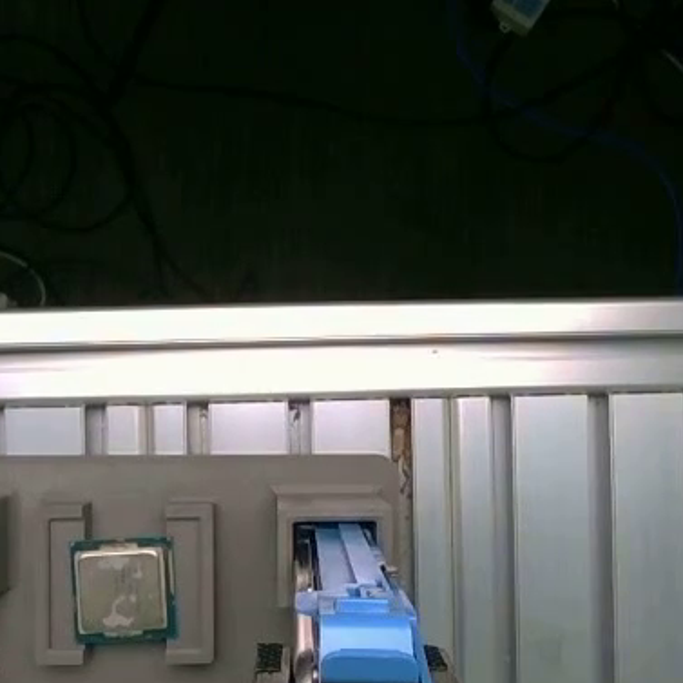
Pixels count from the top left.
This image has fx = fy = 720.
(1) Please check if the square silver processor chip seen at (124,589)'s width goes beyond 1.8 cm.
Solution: yes
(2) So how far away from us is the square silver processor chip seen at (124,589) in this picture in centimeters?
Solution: 25.9 cm
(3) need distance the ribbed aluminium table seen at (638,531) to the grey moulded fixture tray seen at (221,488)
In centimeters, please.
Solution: 16.8 cm
